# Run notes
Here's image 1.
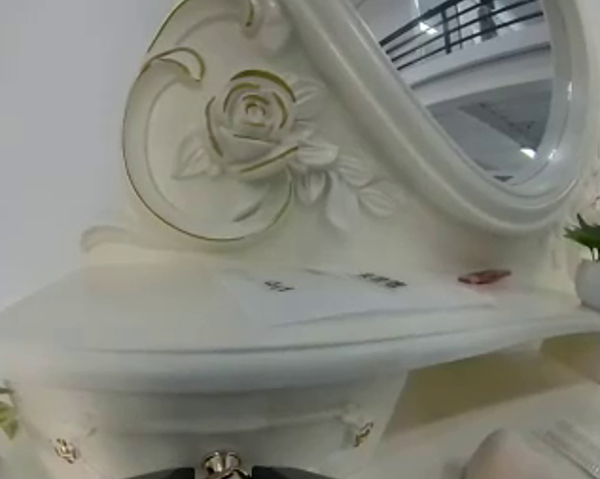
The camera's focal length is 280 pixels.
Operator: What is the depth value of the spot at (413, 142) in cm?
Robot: 22.5 centimeters.
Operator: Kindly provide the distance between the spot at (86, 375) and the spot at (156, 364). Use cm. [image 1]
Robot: 2.0 centimeters.
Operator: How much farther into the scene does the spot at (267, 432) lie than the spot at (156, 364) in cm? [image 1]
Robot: 3.1 centimeters.
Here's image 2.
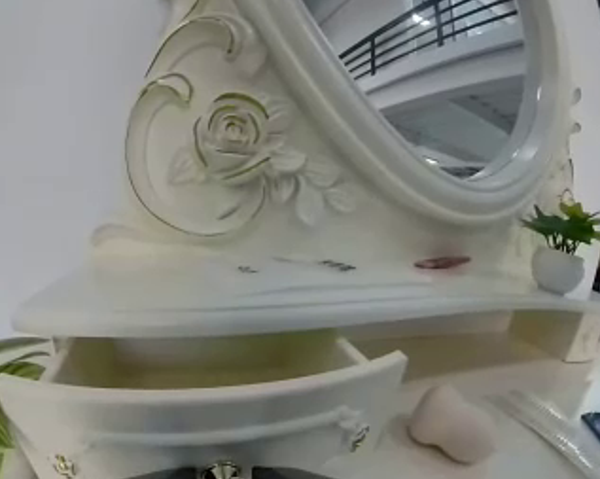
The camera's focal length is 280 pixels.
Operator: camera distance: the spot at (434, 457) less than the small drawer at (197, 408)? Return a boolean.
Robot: False
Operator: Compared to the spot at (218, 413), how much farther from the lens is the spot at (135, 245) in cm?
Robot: 12.6 centimeters.
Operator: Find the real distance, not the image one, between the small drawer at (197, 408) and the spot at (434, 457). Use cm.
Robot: 15.6 centimeters.
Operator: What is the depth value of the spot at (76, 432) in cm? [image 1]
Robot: 6.8 centimeters.
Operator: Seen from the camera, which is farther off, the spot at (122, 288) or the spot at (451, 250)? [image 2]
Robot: The spot at (451, 250).
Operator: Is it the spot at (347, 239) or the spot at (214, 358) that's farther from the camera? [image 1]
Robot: The spot at (347, 239).
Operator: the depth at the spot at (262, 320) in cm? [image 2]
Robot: 11.8 centimeters.
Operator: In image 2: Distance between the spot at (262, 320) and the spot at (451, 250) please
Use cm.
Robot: 28.6 centimeters.
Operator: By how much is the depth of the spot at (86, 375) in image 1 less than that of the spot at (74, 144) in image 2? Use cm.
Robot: 15.2 centimeters.
